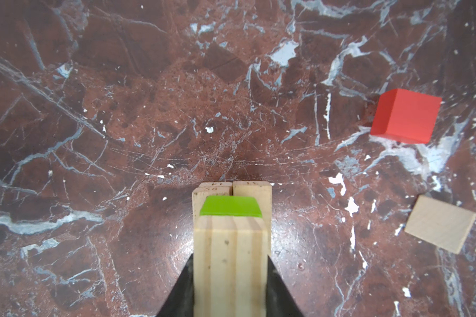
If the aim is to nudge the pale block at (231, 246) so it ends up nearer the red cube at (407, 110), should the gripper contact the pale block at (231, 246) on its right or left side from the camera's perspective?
left
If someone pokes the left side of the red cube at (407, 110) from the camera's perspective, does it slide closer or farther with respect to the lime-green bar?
farther
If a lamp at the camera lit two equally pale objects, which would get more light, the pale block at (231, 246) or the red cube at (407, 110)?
the pale block
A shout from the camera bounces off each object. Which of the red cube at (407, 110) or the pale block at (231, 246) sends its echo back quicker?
the pale block
